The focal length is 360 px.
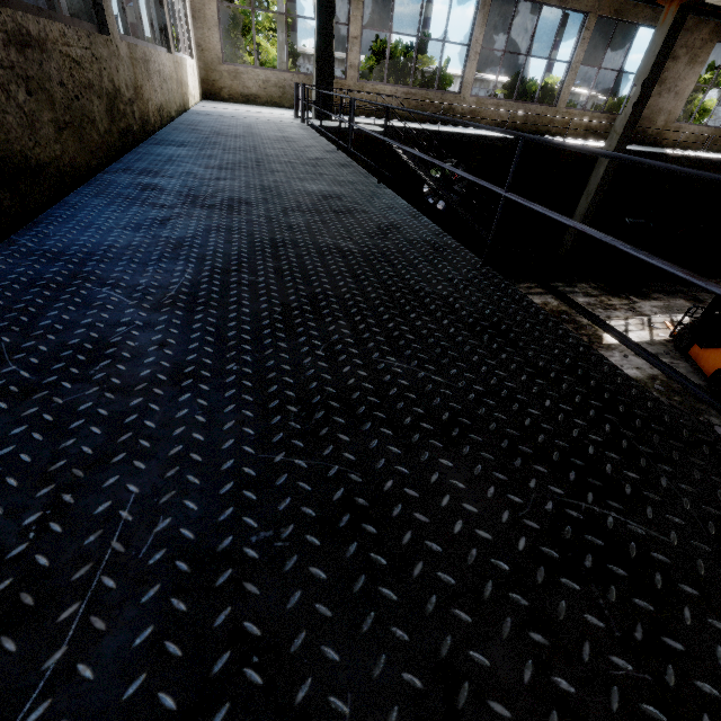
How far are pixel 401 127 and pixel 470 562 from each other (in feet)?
40.0

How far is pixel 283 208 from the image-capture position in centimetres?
266

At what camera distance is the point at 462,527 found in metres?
0.81

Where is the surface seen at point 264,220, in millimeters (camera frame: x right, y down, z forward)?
(-643, -936, 2406)

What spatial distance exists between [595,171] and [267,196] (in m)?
14.4

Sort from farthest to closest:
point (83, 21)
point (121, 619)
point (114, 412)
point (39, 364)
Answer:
point (83, 21) → point (39, 364) → point (114, 412) → point (121, 619)

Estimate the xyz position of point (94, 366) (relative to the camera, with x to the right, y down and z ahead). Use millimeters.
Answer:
(-822, 19, 1112)

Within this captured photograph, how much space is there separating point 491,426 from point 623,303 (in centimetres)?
1390

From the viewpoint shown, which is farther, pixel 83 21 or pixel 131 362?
pixel 83 21

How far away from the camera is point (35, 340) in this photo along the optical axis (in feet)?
3.88

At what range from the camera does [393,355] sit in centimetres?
132

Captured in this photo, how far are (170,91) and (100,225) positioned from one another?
19.3 ft

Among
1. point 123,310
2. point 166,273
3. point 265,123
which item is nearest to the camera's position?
point 123,310

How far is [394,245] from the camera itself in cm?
227

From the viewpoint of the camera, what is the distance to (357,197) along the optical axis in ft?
10.3

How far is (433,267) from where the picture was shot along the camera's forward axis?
2035 mm

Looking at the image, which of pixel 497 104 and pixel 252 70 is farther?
pixel 497 104

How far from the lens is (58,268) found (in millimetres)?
1588

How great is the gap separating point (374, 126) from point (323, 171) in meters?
6.85

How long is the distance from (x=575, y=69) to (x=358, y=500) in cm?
1807

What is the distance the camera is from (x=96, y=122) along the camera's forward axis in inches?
117

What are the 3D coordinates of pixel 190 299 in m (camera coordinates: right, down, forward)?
(-0.70, -0.25, 1.49)

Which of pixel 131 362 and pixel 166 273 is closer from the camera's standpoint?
pixel 131 362
